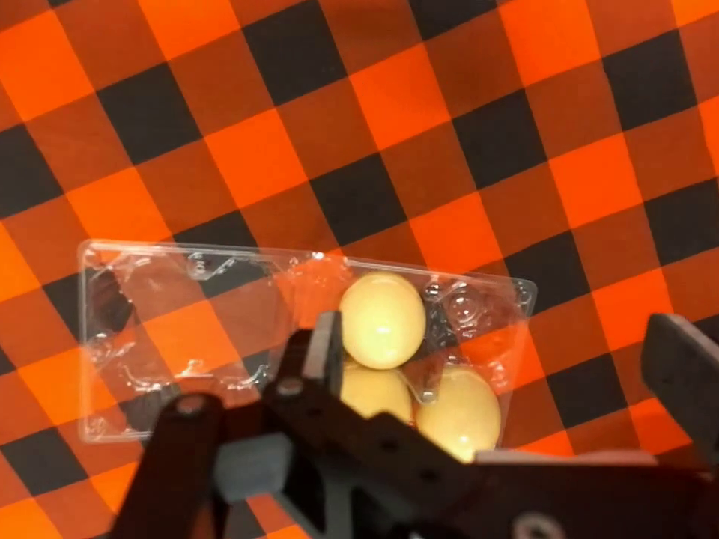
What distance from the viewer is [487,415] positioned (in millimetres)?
271

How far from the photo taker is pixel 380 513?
100 millimetres

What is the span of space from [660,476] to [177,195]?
264 millimetres

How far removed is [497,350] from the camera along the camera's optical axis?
0.31 meters

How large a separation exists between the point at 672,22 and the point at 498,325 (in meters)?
0.18

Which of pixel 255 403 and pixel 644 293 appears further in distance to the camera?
pixel 644 293

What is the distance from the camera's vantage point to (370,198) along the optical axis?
294 mm

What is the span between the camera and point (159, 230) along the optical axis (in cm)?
30.2

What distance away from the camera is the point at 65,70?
11.08 inches

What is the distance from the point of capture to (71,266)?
31.0 centimetres

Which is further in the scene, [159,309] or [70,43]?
[159,309]

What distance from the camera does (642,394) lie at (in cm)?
32.3

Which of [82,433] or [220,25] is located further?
[82,433]

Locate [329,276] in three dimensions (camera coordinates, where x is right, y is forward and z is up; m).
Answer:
(-0.016, 0.305, -0.004)

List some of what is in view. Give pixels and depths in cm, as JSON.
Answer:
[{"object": "carton", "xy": [296, 289], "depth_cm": 30.8}]

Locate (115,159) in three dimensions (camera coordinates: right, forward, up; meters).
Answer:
(-0.126, 0.293, 0.057)

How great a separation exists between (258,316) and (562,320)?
0.568ft

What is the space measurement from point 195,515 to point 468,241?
23.7 centimetres
